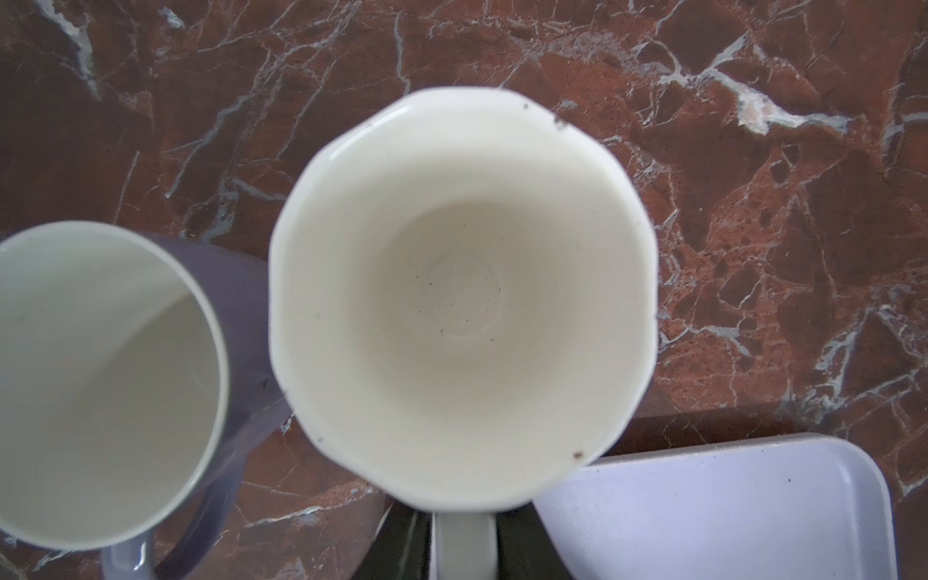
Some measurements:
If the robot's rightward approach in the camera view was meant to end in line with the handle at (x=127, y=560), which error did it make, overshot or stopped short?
overshot
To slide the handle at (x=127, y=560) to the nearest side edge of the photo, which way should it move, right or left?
left
